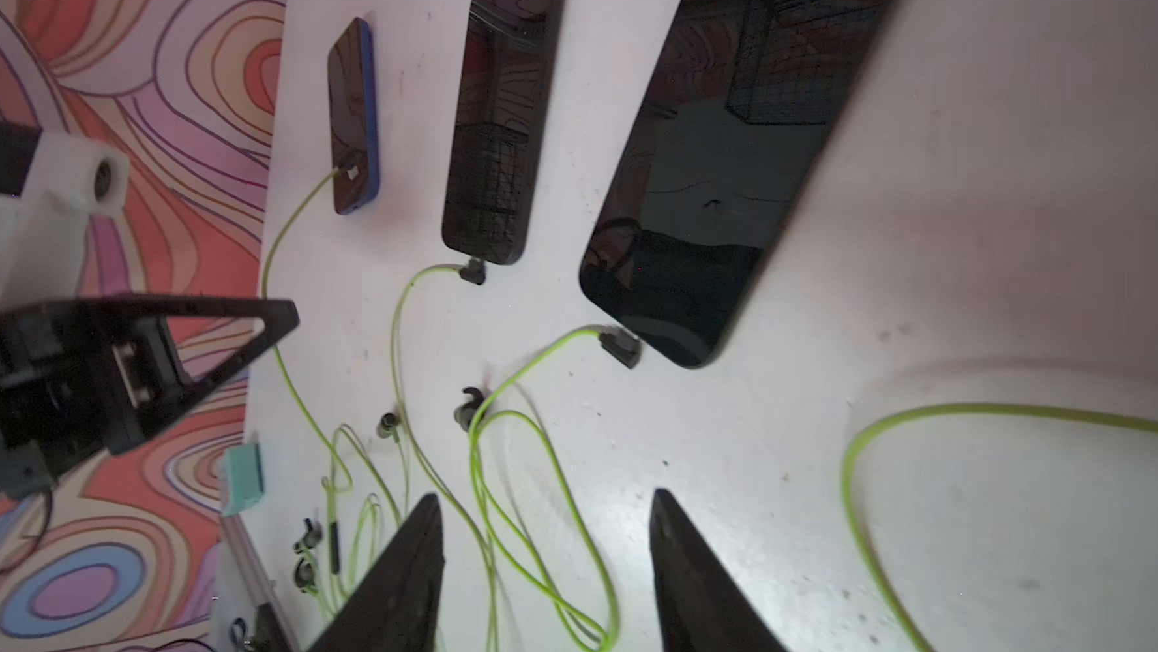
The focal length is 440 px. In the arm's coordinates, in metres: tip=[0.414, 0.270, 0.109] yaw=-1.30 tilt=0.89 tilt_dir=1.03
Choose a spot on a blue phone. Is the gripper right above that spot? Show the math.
Blue phone: at (351, 61)
Going straight down, the gripper lands at: (551, 516)
Offset right in the picture ~ -0.297 m
Offset up in the picture ~ 0.252 m
Picture right, in the arm's axes = (cos(yaw), sin(yaw)) = (cos(-1.30), sin(-1.30)) = (0.267, -0.964)
Picture up, in the arm's axes = (-sin(yaw), cos(yaw)) = (0.964, 0.267)
Move = offset right * picture right + offset up * picture up = -0.297 * (0.267, -0.964) + 0.252 * (0.964, 0.267) = (0.164, 0.354) m
New position = tip + move = (0.414, 0.270) + (0.164, 0.354) = (0.578, 0.624) m
Distance to move = sqrt(0.164**2 + 0.354**2) = 0.390 m
Lined up (within 0.02 m)? 0.390 >= 0.02, so no
